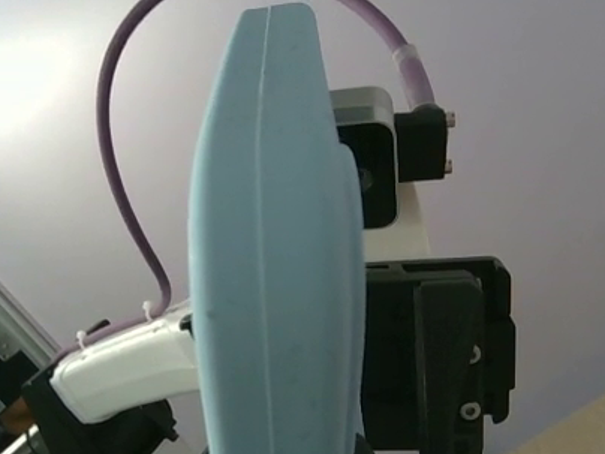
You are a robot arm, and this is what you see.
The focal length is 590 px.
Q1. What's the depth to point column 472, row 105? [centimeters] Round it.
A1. 70

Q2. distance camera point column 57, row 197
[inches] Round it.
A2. 31

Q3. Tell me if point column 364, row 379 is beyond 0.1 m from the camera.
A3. yes

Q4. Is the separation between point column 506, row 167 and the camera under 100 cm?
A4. yes

